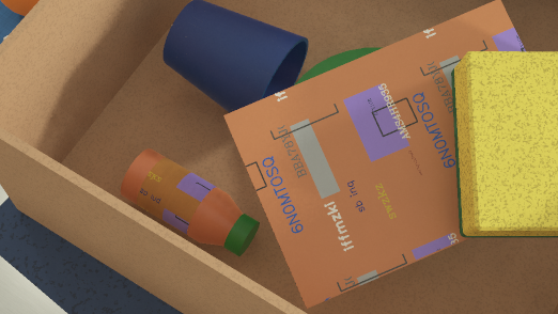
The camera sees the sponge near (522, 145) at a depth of 49 cm.
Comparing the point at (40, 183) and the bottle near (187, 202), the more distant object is the bottle near (187, 202).
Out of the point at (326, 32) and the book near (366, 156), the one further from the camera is the point at (326, 32).
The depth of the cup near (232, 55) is 59 cm.
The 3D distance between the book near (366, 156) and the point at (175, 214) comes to 15 cm.
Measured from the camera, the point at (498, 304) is 61 cm away.
